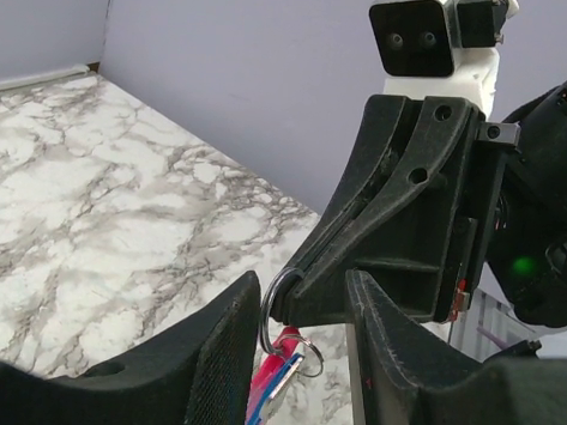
| farther object (the point at <10, 230> | the point at <456, 213>) | the point at <10, 230> |
| the point at <194, 72> camera depth | 81.4 centimeters |
| the point at <421, 337> observed depth | 8.7 centimeters |
| the point at <168, 47> camera distance | 81.6 centimeters |
| farther one between the point at <394, 200> and the point at <242, 265> | the point at <242, 265> |
| Distance (the point at <421, 337>, the point at <194, 72>) | 79.2 centimeters |
